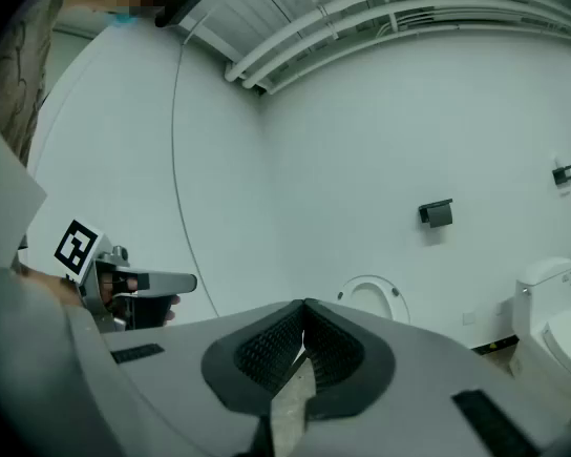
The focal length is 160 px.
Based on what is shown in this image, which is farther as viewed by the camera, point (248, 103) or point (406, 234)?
point (248, 103)

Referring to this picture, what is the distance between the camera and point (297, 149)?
1192mm

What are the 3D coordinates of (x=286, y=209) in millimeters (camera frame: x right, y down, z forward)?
(3, -152, 1272)

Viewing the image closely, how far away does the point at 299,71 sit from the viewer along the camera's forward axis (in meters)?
1.07

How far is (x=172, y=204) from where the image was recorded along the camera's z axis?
2.359ft

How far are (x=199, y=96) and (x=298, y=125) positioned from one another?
2.658ft

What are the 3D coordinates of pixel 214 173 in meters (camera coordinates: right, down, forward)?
(-0.452, -0.336, 0.935)

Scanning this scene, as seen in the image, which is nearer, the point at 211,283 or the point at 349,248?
the point at 211,283

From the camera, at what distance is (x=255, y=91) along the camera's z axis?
54.37 inches

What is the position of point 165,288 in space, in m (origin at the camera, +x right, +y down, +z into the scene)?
(-0.145, 0.073, 0.165)

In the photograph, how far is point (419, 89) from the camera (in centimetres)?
60.6

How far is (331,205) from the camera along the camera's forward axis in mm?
1048

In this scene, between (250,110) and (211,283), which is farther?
(250,110)

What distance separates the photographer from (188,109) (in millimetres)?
809

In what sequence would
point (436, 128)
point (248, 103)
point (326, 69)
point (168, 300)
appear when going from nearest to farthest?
point (168, 300) < point (436, 128) < point (326, 69) < point (248, 103)

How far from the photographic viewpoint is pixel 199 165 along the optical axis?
0.86 m

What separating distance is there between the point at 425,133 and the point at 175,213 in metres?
1.49

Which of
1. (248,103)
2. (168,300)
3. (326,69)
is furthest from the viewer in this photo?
(248,103)

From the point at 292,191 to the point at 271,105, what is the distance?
99.5 cm

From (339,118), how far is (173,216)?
124.6 cm

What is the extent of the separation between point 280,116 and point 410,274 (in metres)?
1.66

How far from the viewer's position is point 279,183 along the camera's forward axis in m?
1.30

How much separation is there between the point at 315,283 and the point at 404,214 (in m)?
0.77
